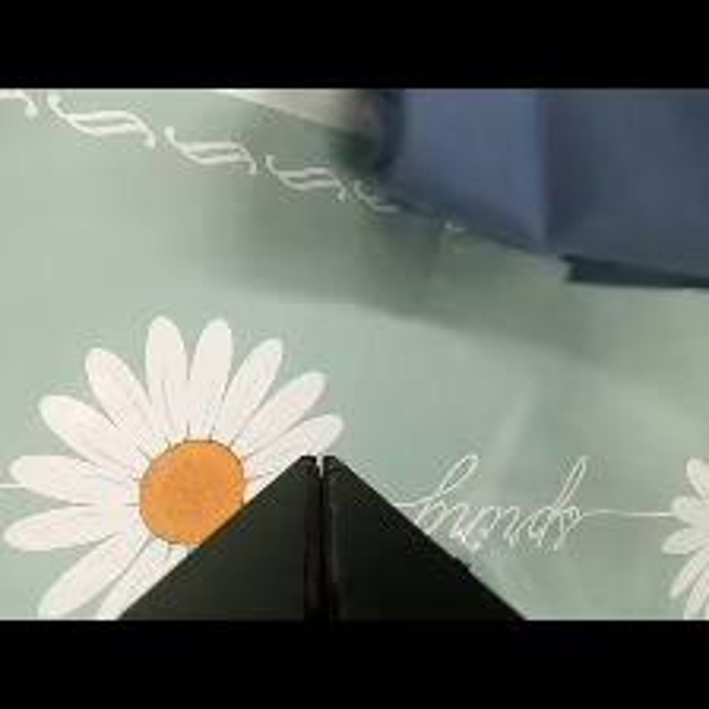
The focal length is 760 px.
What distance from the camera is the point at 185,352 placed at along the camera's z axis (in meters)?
0.255

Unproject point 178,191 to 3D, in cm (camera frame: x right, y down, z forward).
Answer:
(-4.9, -5.7, 24.7)

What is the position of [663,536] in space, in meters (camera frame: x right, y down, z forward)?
(0.169, 0.087, 0.387)

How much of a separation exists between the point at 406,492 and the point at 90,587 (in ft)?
0.411

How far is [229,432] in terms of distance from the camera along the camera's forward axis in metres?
0.267

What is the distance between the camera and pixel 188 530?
264 millimetres

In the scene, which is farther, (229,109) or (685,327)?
(685,327)

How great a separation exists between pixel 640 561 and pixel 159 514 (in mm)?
252

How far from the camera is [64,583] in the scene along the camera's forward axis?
247 millimetres

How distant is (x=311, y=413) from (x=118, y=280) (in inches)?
3.34

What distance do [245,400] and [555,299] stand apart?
147 millimetres

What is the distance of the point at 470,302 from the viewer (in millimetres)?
308

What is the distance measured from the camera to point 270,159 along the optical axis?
10.23 inches

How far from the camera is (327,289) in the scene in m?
0.277

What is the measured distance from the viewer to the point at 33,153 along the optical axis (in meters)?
0.225

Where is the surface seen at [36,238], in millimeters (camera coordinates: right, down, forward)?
(-88, -39, 229)

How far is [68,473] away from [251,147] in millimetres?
123

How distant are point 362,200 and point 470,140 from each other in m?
0.066

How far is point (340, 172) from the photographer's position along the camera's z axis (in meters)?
0.273

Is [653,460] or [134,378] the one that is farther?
[653,460]

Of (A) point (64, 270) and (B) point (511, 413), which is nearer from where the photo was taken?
(A) point (64, 270)
